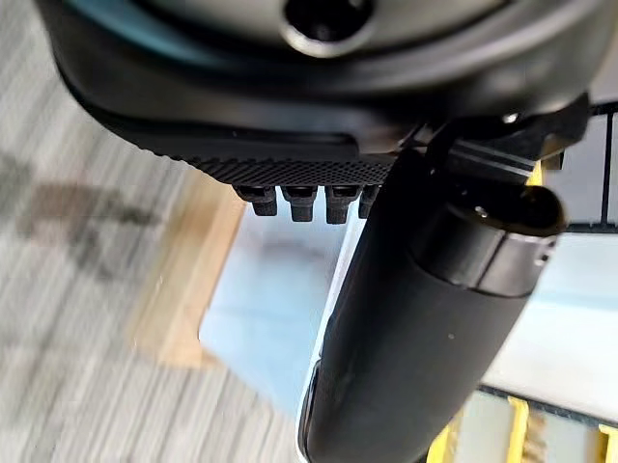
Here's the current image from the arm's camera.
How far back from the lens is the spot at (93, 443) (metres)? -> About 0.580 metres.
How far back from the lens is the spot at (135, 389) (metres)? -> About 0.623 metres.
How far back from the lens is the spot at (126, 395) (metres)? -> About 0.612 metres.
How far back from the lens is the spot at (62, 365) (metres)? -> About 0.532 metres.
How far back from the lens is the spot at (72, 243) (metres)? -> About 0.522 metres.
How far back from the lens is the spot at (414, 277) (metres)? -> About 0.063 metres.
